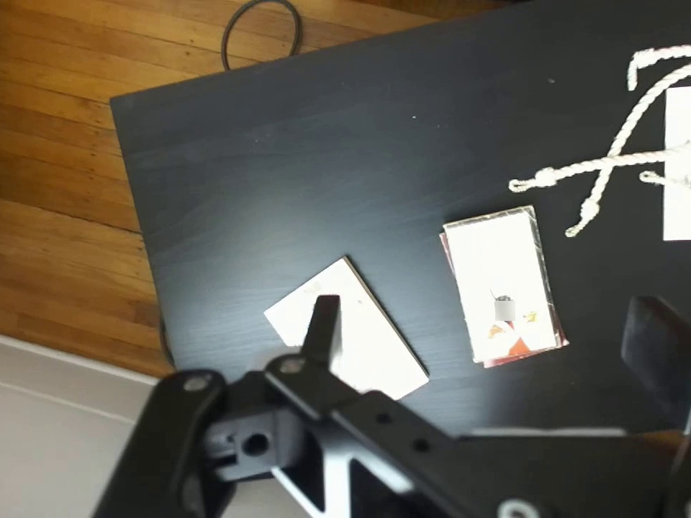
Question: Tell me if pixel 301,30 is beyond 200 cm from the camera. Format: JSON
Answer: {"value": false}

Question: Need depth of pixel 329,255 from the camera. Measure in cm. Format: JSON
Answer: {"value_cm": 69.5}

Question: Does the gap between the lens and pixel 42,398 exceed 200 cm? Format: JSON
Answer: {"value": false}

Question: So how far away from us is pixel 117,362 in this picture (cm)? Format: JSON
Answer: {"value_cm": 136.2}

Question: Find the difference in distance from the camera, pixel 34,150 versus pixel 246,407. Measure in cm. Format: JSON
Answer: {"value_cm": 119.4}

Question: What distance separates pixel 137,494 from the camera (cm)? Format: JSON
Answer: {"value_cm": 8.2}

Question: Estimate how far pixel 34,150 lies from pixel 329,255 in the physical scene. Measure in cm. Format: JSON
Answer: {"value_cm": 97.3}

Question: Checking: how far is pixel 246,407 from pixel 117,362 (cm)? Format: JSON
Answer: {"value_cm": 138.3}

